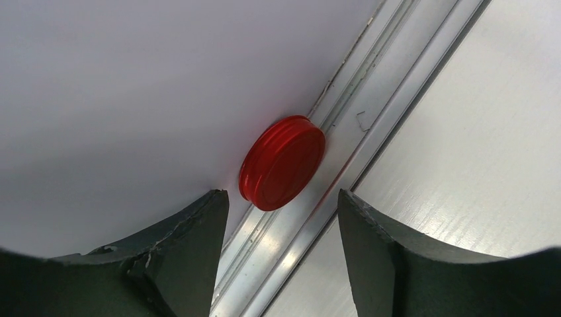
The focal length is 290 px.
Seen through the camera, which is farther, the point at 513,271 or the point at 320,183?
the point at 320,183

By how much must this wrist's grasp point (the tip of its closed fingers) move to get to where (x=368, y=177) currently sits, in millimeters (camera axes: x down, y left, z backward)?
(-10, -46, -4)

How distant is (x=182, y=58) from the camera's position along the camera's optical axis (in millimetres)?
94

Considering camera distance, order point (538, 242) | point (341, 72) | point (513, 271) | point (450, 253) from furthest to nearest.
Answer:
1. point (341, 72)
2. point (538, 242)
3. point (450, 253)
4. point (513, 271)

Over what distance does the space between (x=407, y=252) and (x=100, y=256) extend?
0.072 m

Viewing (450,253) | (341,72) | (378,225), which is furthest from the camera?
(341,72)

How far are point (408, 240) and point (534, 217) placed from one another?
0.309ft

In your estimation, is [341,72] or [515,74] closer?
[515,74]

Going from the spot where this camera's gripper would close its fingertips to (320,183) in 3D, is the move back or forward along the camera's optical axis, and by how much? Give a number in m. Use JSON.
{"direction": "forward", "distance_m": 0.023}

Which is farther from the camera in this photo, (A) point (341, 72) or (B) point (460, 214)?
(A) point (341, 72)

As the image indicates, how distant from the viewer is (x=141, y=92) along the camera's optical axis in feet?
0.292

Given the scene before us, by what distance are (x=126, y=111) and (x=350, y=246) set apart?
0.096 meters

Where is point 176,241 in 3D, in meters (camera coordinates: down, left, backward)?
(0.023, 0.031, -0.082)

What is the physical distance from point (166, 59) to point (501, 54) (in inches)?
5.84

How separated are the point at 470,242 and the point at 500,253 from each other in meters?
0.013

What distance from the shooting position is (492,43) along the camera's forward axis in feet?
0.446

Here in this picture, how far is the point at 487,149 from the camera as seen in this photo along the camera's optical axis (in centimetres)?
13.7

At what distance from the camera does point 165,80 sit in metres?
0.093

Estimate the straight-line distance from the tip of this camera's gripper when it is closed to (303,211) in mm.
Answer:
30

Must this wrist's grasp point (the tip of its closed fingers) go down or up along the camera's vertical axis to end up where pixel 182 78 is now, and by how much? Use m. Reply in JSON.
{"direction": "up", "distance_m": 0.047}

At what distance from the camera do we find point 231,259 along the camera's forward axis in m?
0.192

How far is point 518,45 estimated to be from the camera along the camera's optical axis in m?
0.133

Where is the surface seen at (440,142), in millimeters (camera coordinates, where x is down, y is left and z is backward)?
(-9, -78, -143)

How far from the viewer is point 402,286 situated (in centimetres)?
6.7

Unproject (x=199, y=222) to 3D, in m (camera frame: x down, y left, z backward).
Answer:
(0.022, 0.030, -0.102)

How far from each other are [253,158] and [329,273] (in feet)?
0.252

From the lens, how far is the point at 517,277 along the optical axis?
0.125 ft
